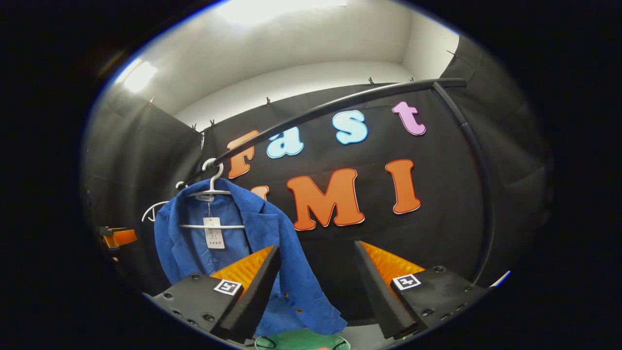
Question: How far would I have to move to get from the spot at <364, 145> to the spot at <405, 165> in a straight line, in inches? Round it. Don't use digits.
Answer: ten inches

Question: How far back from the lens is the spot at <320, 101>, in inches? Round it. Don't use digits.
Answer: thirty-eight inches

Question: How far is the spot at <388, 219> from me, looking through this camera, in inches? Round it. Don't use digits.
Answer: twenty-eight inches

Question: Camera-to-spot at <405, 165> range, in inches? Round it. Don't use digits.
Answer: twenty-nine inches

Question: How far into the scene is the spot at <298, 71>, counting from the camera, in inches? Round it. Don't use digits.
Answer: sixty-eight inches

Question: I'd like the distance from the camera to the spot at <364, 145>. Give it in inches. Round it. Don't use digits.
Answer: thirty-two inches

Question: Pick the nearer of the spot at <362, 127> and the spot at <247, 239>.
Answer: the spot at <247, 239>

